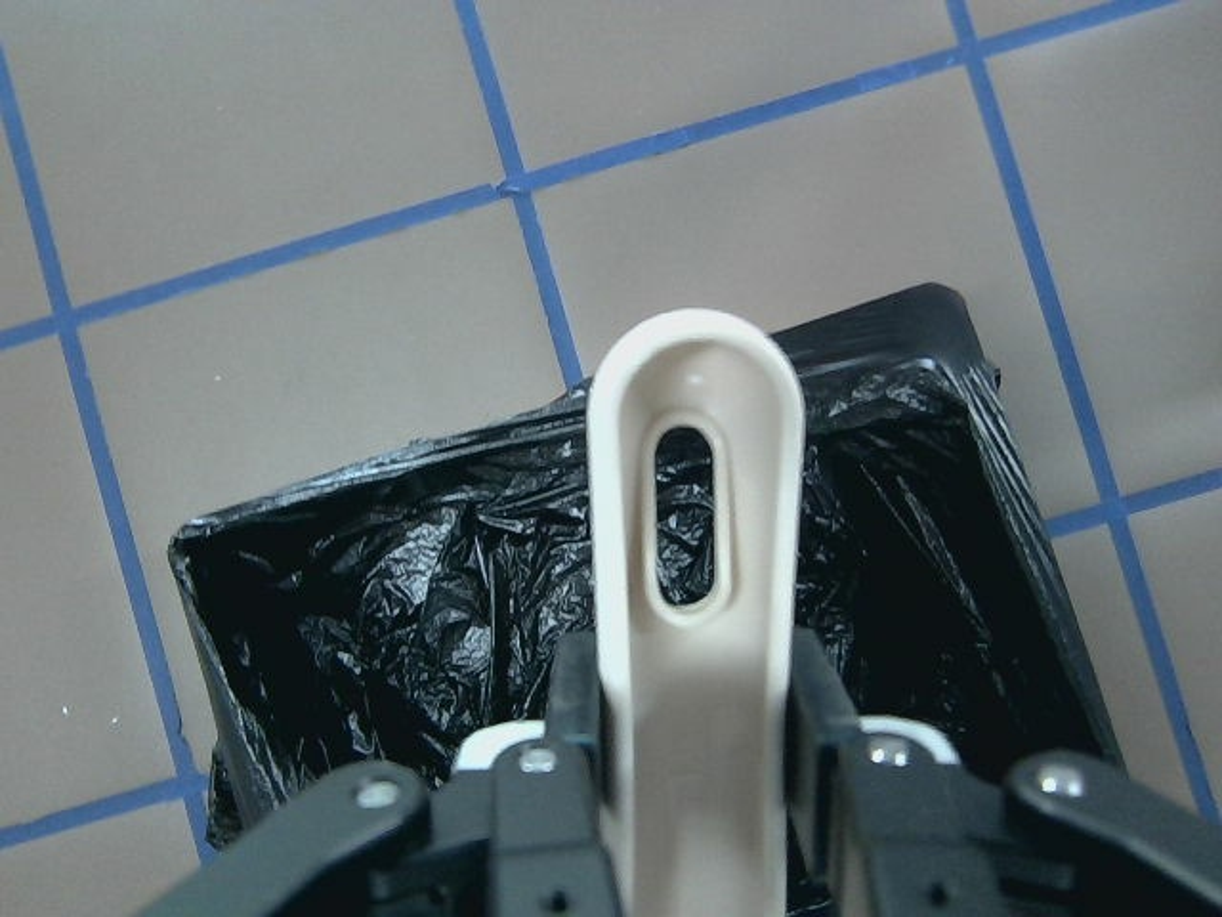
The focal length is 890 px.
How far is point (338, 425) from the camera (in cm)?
44.6
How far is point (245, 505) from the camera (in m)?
0.34
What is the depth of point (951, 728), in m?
0.41
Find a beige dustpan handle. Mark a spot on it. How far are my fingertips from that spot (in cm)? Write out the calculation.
Where the fingertips would meet: pixel (690, 672), depth ≈ 15.9 cm
Beige dustpan handle: pixel (694, 677), depth ≈ 15.4 cm
Forward = object depth - fingertip depth = 15.4 - 15.9 = -0.5 cm
Right of the fingertips ≈ 0.0 cm
Down from the fingertips ≈ 0.0 cm
Total distance = √(forward² + right² + down²) = √((-0.5)² + 0.0² + 0.0²) = 0.5 cm
